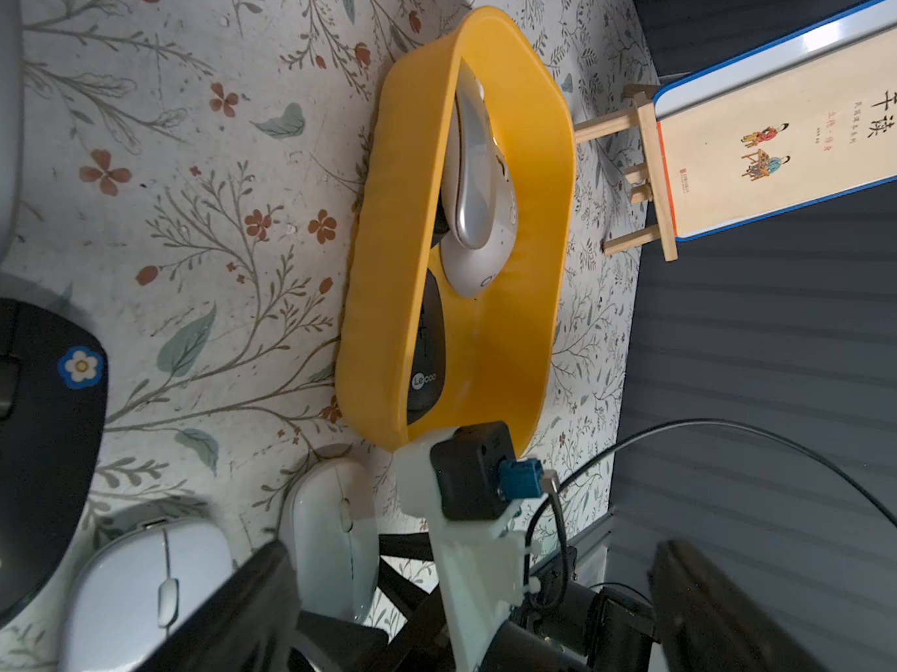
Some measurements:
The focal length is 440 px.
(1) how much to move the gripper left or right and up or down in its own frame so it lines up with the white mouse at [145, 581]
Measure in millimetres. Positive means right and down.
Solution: (-116, 64)
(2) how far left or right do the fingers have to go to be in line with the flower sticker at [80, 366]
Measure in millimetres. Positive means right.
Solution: -125
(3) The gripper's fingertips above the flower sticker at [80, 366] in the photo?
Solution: no
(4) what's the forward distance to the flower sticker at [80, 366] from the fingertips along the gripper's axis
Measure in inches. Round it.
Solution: 2
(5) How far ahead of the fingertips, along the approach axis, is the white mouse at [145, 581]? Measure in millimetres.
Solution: 38
